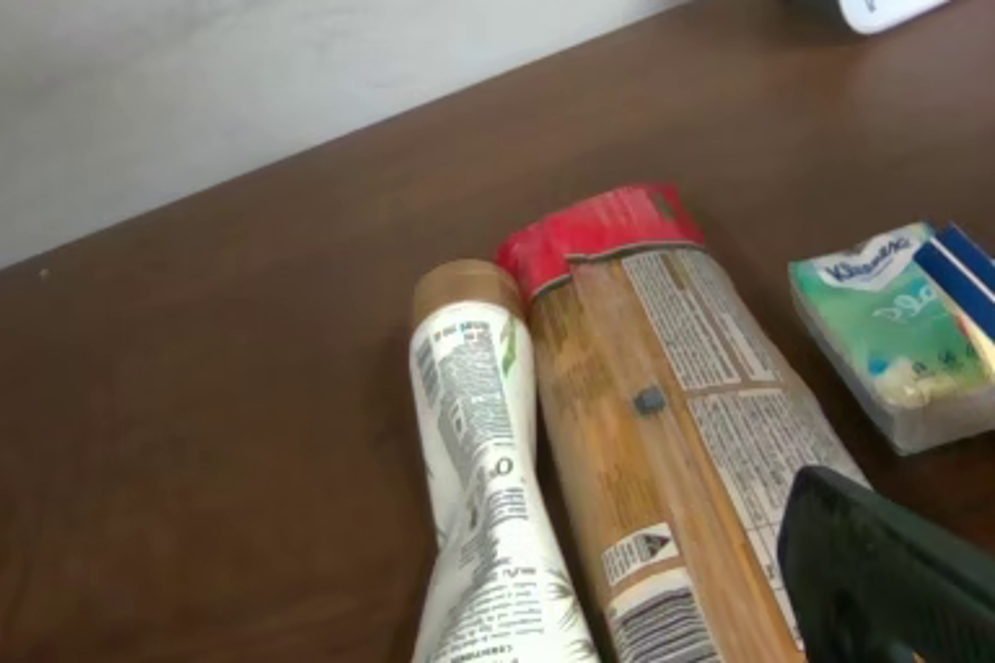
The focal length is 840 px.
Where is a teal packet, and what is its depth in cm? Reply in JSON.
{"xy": [871, 309], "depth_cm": 26.9}
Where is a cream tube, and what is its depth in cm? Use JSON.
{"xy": [503, 625], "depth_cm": 21.6}
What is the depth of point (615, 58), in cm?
55.7
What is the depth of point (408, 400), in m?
0.365
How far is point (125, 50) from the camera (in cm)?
60.3
